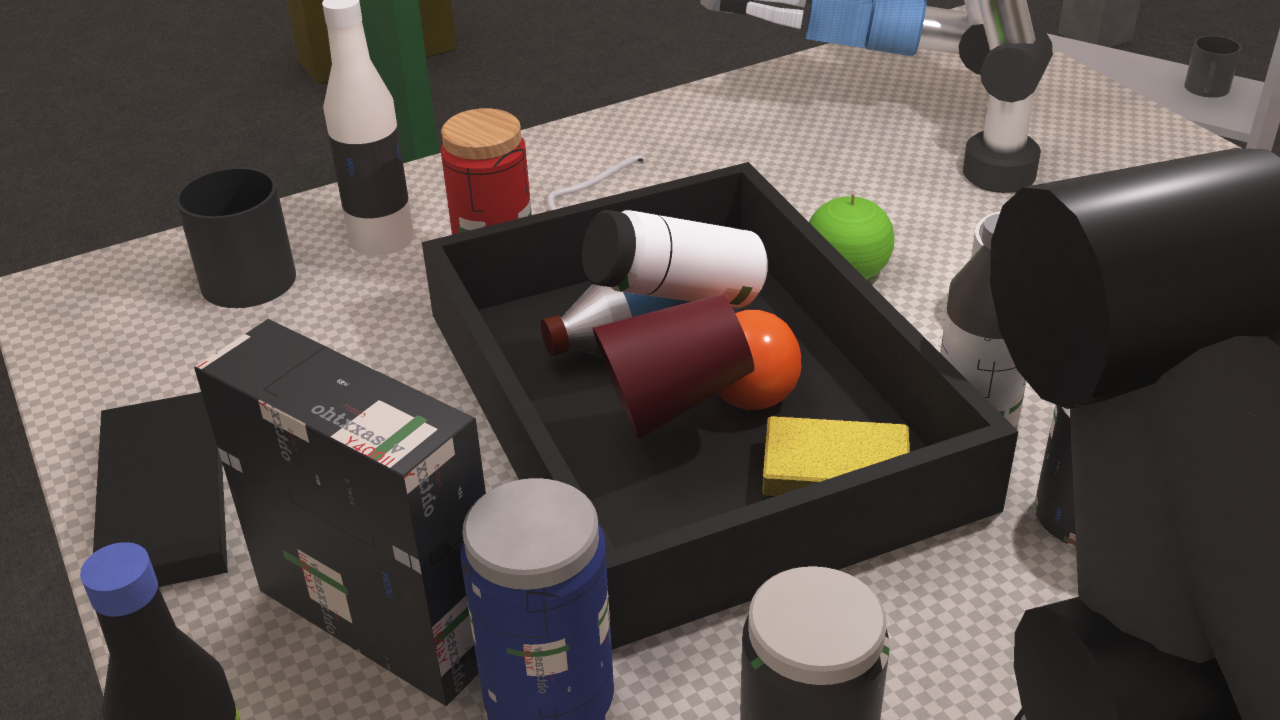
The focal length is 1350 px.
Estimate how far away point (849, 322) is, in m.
1.063
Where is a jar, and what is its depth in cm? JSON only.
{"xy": [673, 257], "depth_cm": 98.3}
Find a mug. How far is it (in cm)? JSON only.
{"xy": [238, 242], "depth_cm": 112.9}
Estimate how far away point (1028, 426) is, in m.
1.018
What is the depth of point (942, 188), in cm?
129.2
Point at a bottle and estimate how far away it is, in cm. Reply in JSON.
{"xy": [364, 139], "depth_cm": 115.4}
